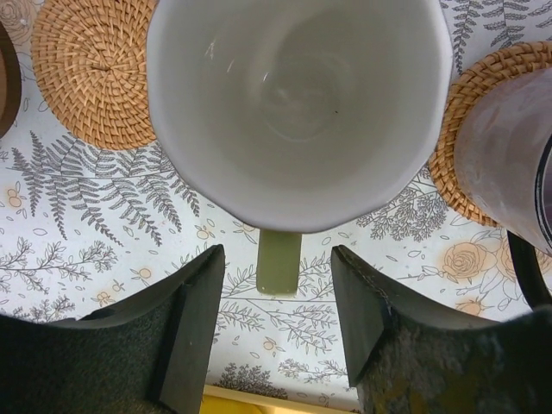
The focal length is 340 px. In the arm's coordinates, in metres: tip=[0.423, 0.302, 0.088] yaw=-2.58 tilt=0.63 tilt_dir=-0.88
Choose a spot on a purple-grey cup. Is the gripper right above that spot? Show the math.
Purple-grey cup: at (504, 147)
Spot straight below the gripper: (277, 253)
Error right in the image ~ 0.096 m
Error up in the image ~ 0.046 m
Image right, in the arm's axes = (cos(yaw), sin(yaw)) = (cos(-2.58), sin(-2.58)) = (-0.846, -0.533)
Image up, in the arm's axes = (-sin(yaw), cos(yaw)) = (0.533, -0.846)
Move = error right * image right + error up * image up = 0.096 * (-0.846, -0.533) + 0.046 * (0.533, -0.846) = (-0.057, -0.090) m
New position = tip + move = (0.423, 0.302) + (-0.057, -0.090) = (0.366, 0.212) m
Distance to move = sqrt((-0.057)**2 + (-0.090)**2) = 0.107 m
Lined up (within 0.02 m)? 0.107 >= 0.02, so no
